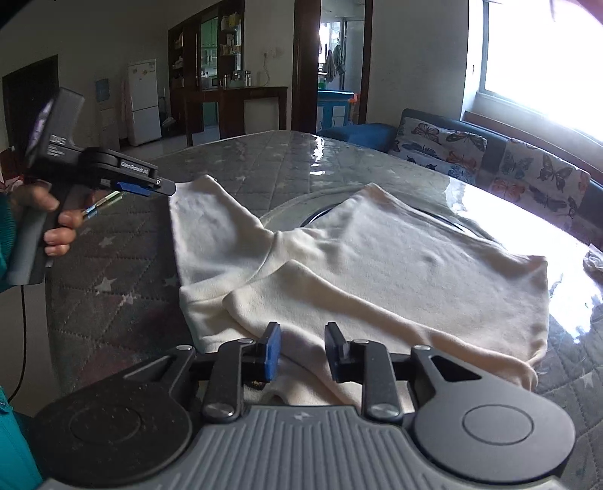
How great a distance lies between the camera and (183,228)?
11.96 inches

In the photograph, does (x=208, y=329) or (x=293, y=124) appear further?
(x=293, y=124)

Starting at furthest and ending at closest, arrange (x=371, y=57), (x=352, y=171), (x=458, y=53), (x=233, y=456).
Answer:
(x=371, y=57) > (x=458, y=53) > (x=352, y=171) > (x=233, y=456)

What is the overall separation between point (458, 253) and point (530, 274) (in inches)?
3.82

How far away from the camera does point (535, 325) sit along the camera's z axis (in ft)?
0.615

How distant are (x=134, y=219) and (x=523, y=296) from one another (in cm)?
48.7

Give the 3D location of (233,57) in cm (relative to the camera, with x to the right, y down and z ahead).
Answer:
(-88.5, -264.5, 287.2)

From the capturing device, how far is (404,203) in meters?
0.374

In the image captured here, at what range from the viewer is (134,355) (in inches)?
6.71

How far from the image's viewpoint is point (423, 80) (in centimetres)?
160.1

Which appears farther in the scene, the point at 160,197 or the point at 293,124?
the point at 293,124

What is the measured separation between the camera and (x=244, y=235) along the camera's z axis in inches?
11.31

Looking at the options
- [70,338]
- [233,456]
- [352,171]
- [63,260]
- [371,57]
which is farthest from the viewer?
[371,57]

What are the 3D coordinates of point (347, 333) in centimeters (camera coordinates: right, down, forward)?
(3.2, 5.1, 18.9)

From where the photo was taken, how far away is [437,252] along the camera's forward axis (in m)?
0.290

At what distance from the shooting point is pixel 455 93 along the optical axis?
1501 millimetres

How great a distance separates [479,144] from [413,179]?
4.600 ft

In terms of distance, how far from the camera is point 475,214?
0.385m

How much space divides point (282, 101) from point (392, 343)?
9.618ft

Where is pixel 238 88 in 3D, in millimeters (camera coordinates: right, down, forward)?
(-604, -1669, 2302)

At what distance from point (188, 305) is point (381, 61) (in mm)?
2334

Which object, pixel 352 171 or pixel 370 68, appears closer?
pixel 352 171

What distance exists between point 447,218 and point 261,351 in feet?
1.188
